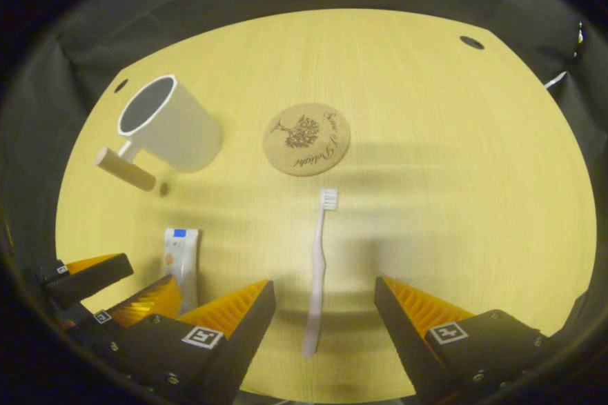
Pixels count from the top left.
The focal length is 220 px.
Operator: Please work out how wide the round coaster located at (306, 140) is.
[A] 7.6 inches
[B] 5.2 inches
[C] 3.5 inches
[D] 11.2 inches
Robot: [C]
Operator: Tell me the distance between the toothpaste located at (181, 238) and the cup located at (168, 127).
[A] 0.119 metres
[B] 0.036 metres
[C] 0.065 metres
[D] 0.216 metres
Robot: [A]
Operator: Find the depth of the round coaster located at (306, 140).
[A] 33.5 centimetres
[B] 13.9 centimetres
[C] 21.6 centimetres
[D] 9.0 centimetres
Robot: [C]
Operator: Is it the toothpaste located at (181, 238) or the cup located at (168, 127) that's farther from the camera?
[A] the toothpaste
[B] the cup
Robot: [A]
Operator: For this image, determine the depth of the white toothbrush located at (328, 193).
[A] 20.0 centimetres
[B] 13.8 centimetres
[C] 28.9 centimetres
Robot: [A]
